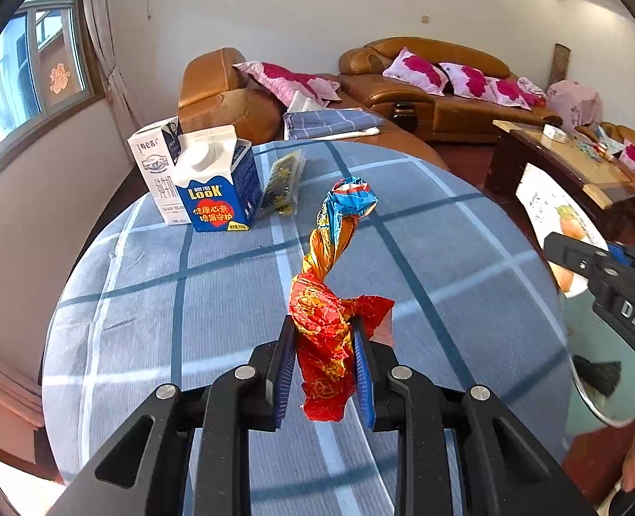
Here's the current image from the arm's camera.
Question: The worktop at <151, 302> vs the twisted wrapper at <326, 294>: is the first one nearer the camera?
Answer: no

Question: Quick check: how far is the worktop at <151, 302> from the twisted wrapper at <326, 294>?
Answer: 20 cm

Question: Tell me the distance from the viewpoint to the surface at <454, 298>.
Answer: 20 cm

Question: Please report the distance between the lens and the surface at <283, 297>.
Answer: 22 cm

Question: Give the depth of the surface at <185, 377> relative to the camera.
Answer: 17 cm

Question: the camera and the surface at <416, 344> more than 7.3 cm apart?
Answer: yes

